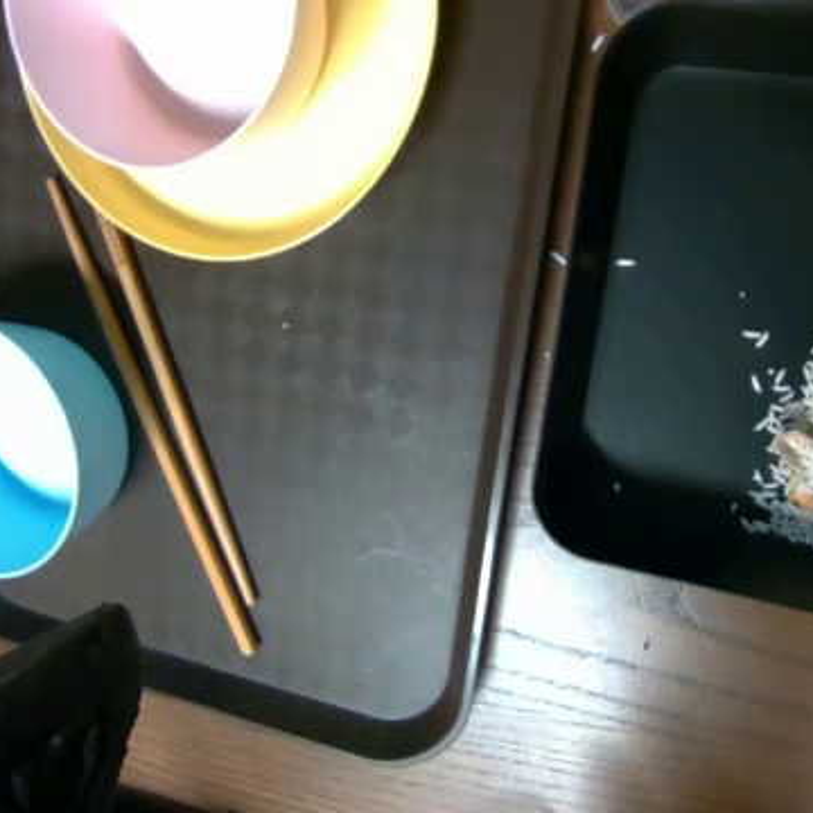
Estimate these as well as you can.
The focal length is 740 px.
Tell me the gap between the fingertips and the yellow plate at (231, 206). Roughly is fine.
27 centimetres.

